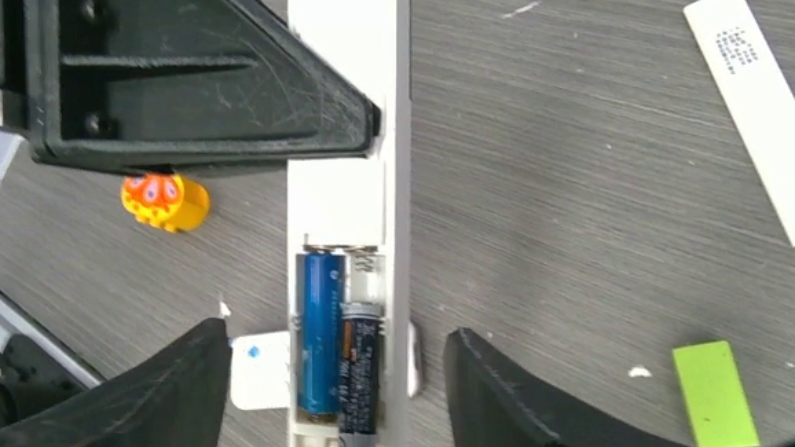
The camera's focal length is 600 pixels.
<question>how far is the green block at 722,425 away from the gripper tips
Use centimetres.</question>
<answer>About 22.8 centimetres</answer>
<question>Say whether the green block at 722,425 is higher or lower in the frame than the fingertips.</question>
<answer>Lower</answer>
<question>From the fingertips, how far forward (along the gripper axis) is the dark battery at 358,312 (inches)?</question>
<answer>About 0.3 inches</answer>
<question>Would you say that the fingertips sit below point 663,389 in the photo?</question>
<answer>No</answer>
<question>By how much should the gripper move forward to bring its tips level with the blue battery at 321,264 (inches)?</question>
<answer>About 0.7 inches</answer>
